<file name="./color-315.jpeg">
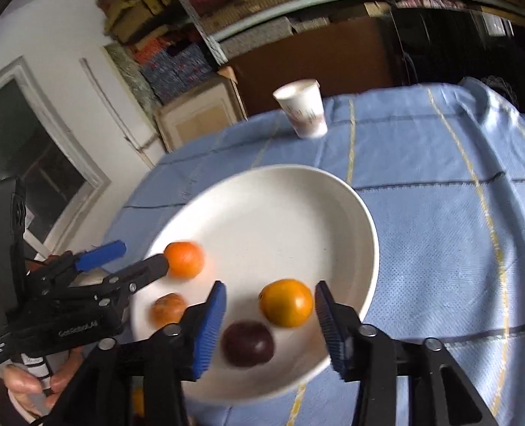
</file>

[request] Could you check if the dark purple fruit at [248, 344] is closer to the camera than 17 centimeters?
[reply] yes
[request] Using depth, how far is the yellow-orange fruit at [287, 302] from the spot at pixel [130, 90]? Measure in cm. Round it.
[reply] Just about 169 centimeters.
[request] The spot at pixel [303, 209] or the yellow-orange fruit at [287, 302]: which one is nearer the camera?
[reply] The yellow-orange fruit at [287, 302], by the look of it.
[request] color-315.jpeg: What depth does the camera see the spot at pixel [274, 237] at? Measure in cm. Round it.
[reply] The depth is 24 centimeters.
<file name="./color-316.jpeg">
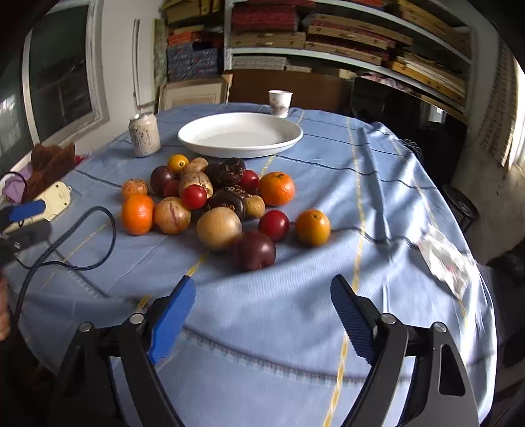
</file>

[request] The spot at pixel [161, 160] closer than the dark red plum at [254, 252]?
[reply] no
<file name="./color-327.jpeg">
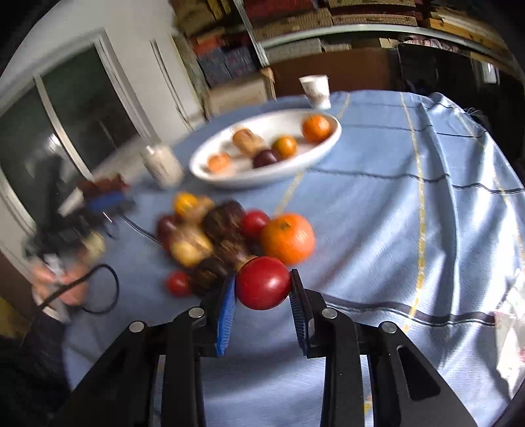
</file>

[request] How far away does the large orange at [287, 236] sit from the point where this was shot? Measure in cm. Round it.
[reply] The large orange at [287, 236] sits about 16 centimeters away.
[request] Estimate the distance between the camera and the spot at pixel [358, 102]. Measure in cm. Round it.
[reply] It's roughly 42 centimeters from the lens.
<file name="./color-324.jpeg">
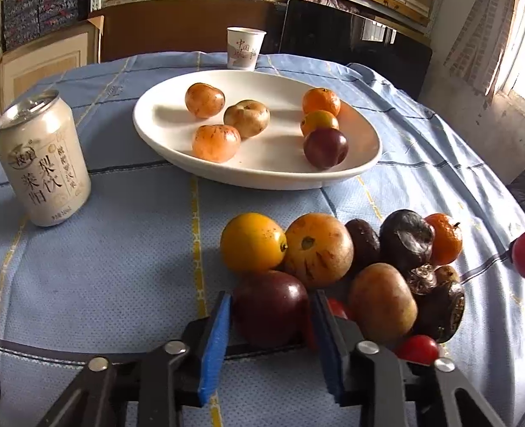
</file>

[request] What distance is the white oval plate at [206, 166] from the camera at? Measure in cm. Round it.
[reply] Around 17 centimeters.
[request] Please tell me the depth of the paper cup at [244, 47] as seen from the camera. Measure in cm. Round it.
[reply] Somewhere near 41 centimeters.
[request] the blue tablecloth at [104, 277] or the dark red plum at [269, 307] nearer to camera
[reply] It's the dark red plum.
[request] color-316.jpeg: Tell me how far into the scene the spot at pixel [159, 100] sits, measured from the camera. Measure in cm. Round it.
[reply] 132 centimeters or so.
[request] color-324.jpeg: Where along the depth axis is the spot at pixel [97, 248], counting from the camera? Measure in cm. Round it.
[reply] 15 centimeters.
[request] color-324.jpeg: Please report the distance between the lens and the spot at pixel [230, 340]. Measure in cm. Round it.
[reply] I'd estimate 13 centimeters.
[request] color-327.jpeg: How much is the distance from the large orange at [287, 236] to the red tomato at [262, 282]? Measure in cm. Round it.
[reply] Just about 6 centimeters.
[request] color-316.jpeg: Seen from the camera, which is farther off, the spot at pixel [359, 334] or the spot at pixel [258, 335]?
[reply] The spot at pixel [258, 335].
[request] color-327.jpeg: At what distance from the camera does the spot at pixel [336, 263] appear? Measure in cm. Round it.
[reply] It's about 16 centimeters away.
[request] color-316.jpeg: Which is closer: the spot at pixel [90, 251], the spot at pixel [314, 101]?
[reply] The spot at pixel [90, 251], by the look of it.
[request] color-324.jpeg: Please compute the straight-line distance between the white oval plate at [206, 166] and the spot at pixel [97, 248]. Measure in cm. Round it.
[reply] It comes to 9 centimeters.
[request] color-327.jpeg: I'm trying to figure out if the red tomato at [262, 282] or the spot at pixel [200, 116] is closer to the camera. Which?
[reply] The red tomato at [262, 282] is nearer.
